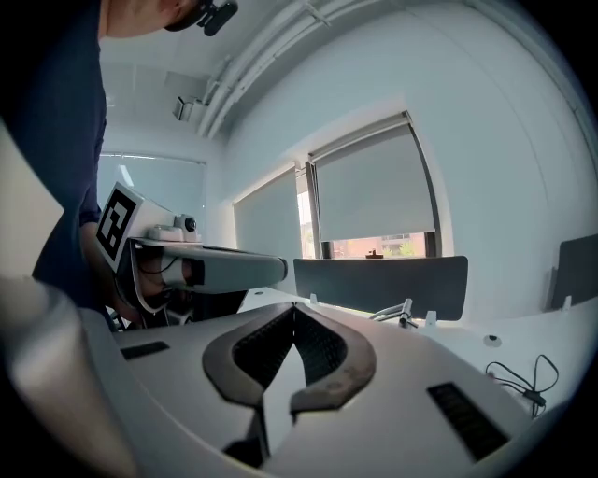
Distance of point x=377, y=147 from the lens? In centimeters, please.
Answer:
70.8 cm
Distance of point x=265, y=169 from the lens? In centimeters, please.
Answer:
114.9 cm
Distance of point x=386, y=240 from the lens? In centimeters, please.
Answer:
81.6 cm
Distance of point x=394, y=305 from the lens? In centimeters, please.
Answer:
46.1 cm
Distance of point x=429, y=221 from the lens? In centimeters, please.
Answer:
57.7 cm
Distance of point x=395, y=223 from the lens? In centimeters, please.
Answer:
69.1 cm
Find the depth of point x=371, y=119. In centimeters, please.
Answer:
63.4 cm
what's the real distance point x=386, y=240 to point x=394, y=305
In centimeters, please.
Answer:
47.0 cm
